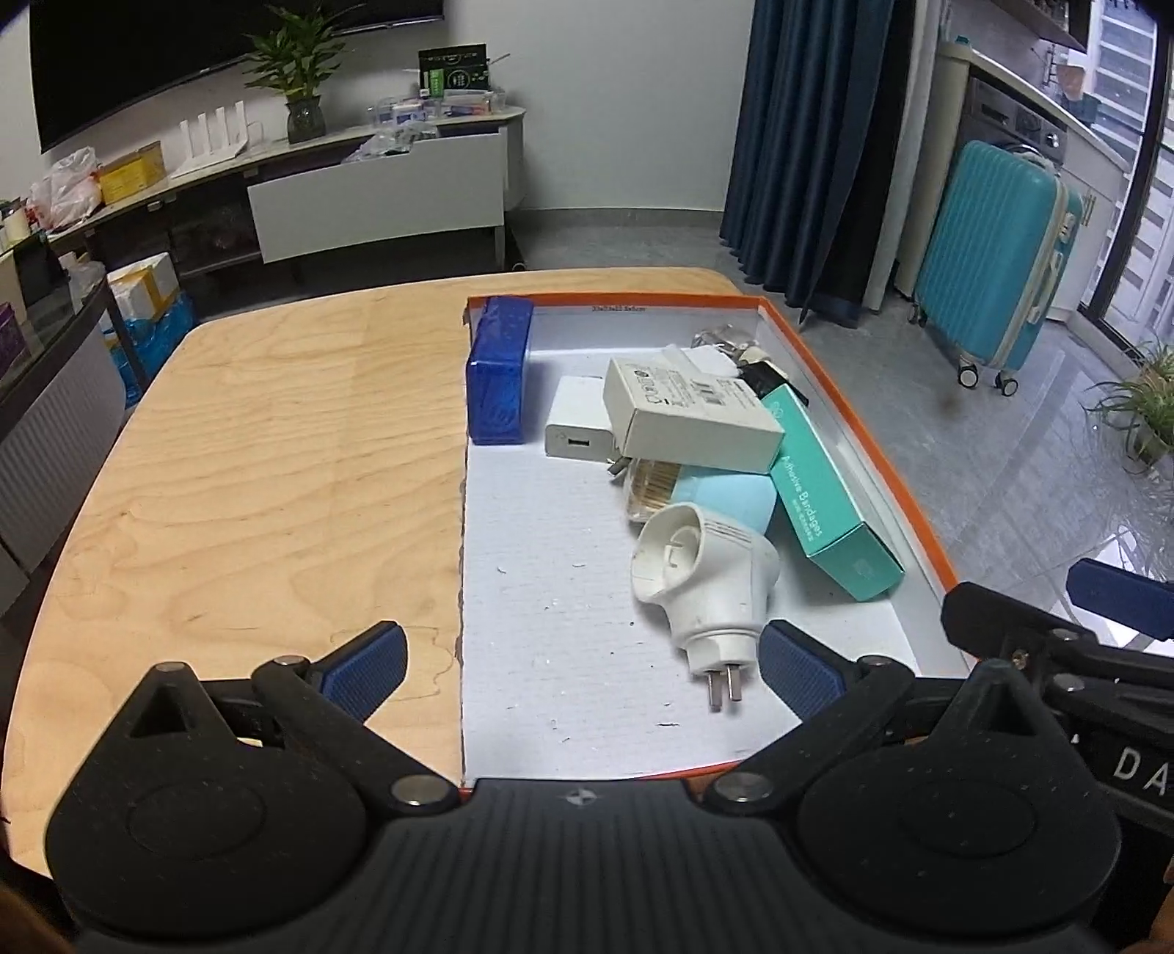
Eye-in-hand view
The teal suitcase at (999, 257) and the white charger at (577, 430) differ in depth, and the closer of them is the white charger.
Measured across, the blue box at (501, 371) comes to 1.2 inches.
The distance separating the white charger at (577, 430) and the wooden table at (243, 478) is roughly 8.1 inches.
